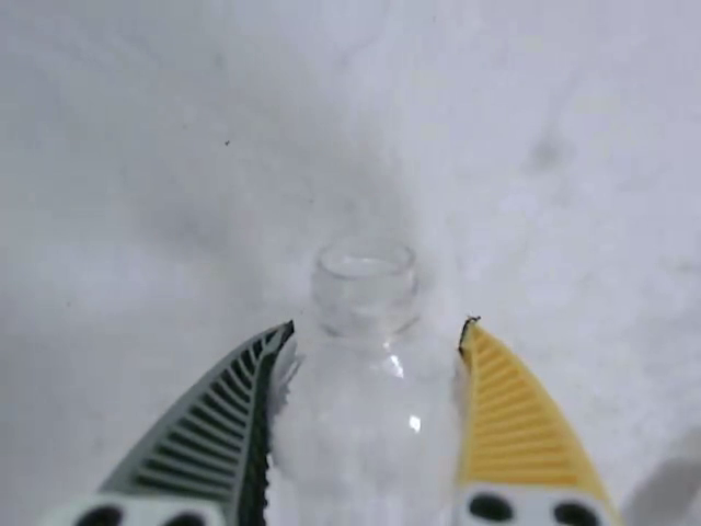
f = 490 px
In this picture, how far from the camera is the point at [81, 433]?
15.1 centimeters

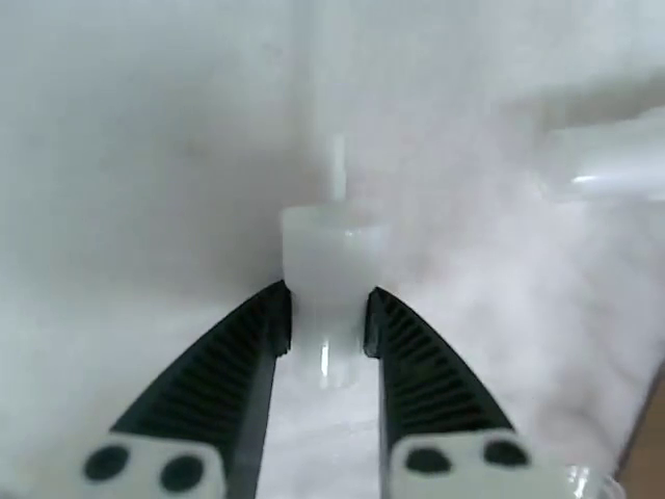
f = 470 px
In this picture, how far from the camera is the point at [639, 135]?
14.2 centimeters

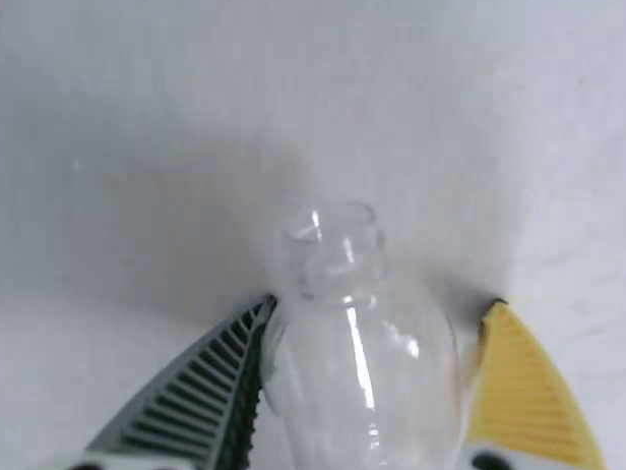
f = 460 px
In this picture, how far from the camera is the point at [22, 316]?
11.6 centimeters

